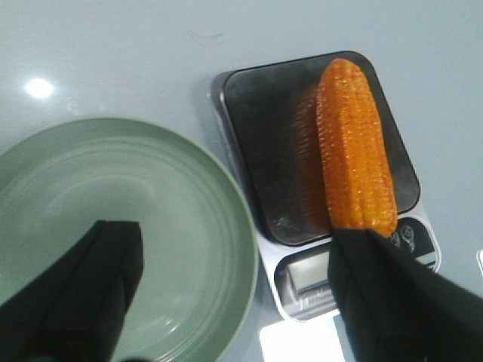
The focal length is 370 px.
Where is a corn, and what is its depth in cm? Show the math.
Pixel: (358, 179)
Opposite edges: (321, 154), (383, 144)
Size in the image = √((383 - 321)² + (154 - 144)²) = 63 px
True size ≈ 4.3 cm
Distance from the camera = focal length × true size / size in the image = 370 × 4.3 / 63 = 25.3 cm
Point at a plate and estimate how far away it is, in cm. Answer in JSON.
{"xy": [83, 171], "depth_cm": 26.9}
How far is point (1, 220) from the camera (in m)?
0.25
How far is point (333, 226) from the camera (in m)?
0.26
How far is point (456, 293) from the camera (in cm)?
7.5
